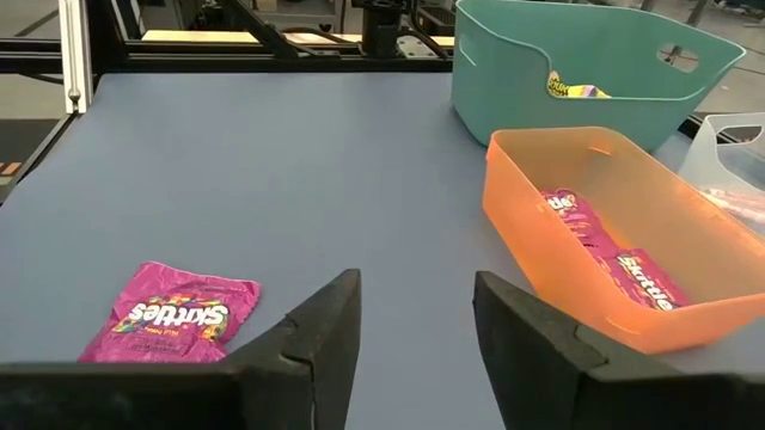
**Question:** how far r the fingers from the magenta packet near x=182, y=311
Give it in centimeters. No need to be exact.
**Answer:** around 19 centimeters

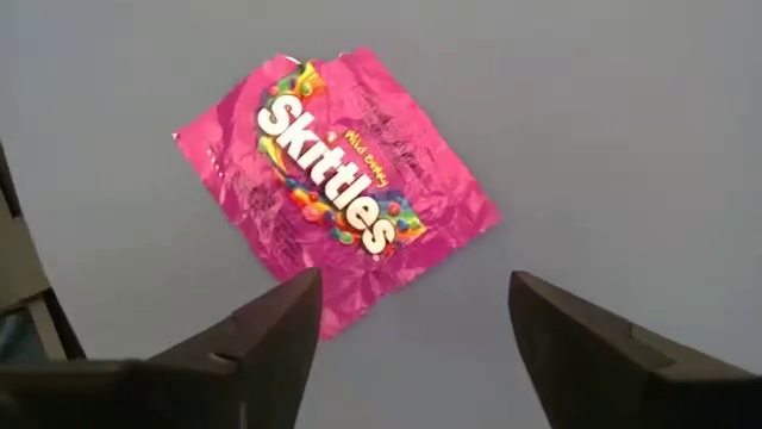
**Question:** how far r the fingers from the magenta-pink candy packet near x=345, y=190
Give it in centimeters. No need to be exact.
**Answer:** around 4 centimeters

